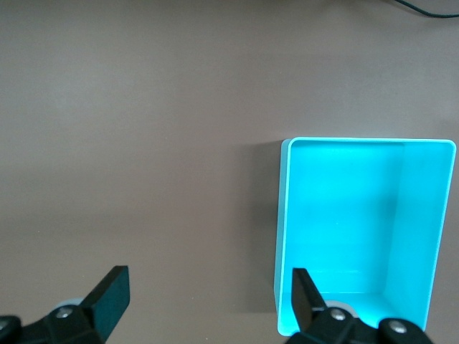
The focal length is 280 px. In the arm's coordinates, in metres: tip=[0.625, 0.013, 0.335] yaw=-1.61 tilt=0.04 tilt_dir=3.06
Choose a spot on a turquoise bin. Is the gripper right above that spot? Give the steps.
Turquoise bin: pixel (362, 201)
Spot straight below the gripper: (223, 176)
Offset right in the image ≈ 0.253 m
Offset up in the image ≈ -0.049 m
Image right, in the arm's axes = (cos(yaw), sin(yaw)) = (cos(-1.61), sin(-1.61)) = (-0.039, -0.999)
Image up, in the arm's axes = (-sin(yaw), cos(yaw)) = (0.999, -0.039)
Move = offset right × image right + offset up × image up = 0.253 × (-0.039, -0.999) + (-0.049) × (0.999, -0.039) = (-0.059, -0.251) m
Goal = tip + move = (0.625, 0.013) + (-0.059, -0.251) = (0.566, -0.238) m
Length of the move = √((-0.059)² + (-0.251)²) = 0.258 m
Lined up (within 0.02 m)? 0.258 ≥ 0.02, so no
